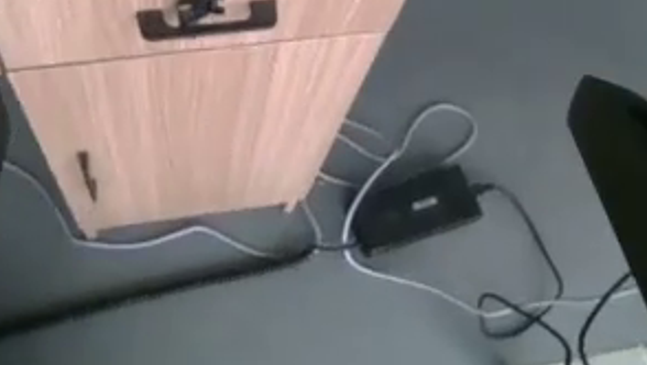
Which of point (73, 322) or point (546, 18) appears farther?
point (546, 18)

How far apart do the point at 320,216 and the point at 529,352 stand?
0.38m

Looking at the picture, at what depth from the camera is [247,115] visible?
0.71m

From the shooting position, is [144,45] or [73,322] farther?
[73,322]

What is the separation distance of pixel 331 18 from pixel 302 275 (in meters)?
0.63

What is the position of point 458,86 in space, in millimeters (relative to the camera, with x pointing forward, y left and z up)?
(1325, -239, 176)

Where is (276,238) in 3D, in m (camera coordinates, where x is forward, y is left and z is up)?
(1.140, 0.079, -0.087)

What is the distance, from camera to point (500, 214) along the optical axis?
1239 millimetres

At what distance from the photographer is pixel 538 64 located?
54.29 inches

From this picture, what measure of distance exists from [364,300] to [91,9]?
0.75 metres

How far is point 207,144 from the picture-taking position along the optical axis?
75.5 cm

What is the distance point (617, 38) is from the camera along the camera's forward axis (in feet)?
4.71

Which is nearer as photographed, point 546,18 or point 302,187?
point 302,187

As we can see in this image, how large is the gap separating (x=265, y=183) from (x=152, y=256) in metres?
0.27

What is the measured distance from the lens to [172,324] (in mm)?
1059

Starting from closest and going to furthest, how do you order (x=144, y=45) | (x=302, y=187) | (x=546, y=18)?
(x=144, y=45) → (x=302, y=187) → (x=546, y=18)

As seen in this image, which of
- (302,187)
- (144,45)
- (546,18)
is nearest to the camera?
(144,45)

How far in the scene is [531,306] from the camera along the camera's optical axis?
1182 mm

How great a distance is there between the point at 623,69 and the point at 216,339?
918mm

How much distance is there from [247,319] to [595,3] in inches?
36.75

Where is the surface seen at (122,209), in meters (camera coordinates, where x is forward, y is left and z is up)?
(0.918, 0.268, -0.036)

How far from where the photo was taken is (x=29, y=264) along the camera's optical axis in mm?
1027

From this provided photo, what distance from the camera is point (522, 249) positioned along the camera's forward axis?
1.22 metres
